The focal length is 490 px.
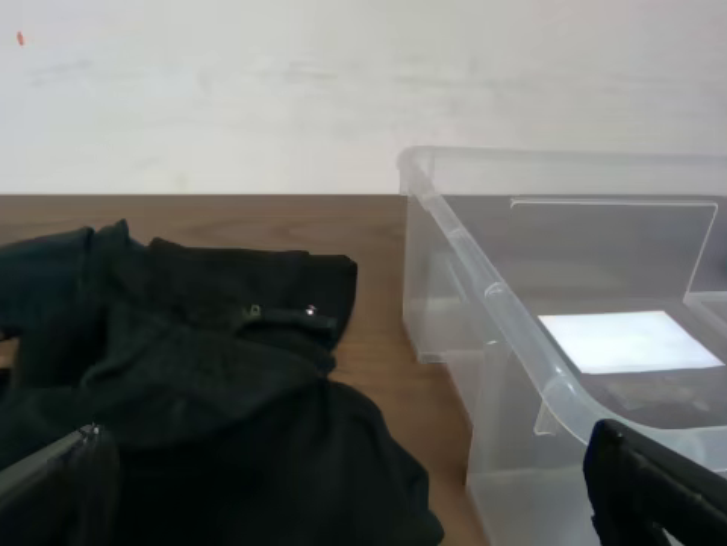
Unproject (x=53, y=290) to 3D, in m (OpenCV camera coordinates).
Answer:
(-0.228, 0.013, 0.350)

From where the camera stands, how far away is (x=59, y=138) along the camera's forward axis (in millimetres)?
510

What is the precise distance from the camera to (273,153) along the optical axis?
1.876ft

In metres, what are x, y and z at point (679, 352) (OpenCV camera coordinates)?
(0.242, 0.061, 0.386)

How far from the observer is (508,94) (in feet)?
1.983

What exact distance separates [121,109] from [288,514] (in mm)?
466

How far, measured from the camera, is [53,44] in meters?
0.464

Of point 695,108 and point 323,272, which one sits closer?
point 323,272

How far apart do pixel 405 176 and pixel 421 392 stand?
0.146 m

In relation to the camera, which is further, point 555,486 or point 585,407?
point 555,486

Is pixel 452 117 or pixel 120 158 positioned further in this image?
pixel 452 117

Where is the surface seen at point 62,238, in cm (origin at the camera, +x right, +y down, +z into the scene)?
(-25.2, -2.9, 39.9)

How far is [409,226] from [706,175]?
0.262 meters

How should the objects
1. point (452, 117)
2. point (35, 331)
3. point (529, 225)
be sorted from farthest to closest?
1. point (452, 117)
2. point (529, 225)
3. point (35, 331)

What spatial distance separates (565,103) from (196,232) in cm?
47.8

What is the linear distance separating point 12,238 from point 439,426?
0.440 metres

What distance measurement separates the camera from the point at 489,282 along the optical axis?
21.1 cm

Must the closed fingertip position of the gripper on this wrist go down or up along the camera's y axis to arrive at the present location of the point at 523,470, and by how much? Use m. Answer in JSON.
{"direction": "down", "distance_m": 0.052}

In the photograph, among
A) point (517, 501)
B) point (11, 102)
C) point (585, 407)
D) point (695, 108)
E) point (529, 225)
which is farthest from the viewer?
point (695, 108)

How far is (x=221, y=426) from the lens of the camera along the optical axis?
0.226m

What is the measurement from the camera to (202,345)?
262 millimetres

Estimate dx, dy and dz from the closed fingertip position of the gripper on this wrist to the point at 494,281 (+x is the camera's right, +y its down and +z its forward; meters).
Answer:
(0.061, -0.030, 0.117)

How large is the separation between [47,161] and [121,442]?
0.444 metres

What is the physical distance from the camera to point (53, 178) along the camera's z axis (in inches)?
21.04

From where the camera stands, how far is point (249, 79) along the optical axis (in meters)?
0.523

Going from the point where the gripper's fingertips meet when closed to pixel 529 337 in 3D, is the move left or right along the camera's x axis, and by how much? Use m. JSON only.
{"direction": "right", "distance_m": 0.064}

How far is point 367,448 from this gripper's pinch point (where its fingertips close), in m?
0.171
